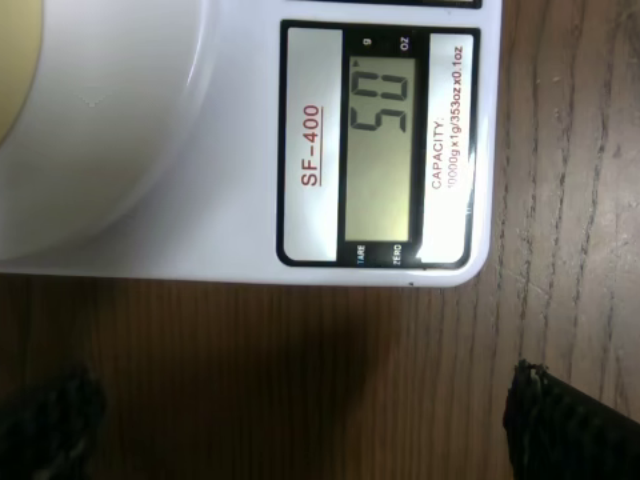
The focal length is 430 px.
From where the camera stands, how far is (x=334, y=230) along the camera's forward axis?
4.89 inches

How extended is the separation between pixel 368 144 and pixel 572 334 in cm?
9.2

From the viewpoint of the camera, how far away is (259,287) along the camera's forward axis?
148mm

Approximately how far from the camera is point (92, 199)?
0.111 metres

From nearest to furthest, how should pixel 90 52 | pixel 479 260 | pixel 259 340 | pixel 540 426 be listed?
pixel 540 426, pixel 90 52, pixel 479 260, pixel 259 340

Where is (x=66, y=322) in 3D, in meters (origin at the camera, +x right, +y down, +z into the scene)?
(-0.092, 0.030, 0.153)

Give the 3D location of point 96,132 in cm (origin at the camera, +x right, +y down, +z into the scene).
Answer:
(-5.7, -2.7, 10.9)

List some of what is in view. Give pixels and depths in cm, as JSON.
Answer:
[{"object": "scale", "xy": [186, 147], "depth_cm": 12.0}]

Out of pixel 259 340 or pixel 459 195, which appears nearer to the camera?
pixel 459 195

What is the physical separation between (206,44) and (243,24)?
0.014 m

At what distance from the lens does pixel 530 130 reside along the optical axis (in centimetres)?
13.9

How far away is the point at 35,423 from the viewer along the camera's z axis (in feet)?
0.241

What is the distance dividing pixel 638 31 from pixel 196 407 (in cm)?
18.9

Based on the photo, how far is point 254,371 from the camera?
150 millimetres

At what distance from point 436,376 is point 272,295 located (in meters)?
0.062

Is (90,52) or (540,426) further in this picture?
(90,52)

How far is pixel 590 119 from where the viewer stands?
0.453 ft

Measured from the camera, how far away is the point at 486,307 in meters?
0.144
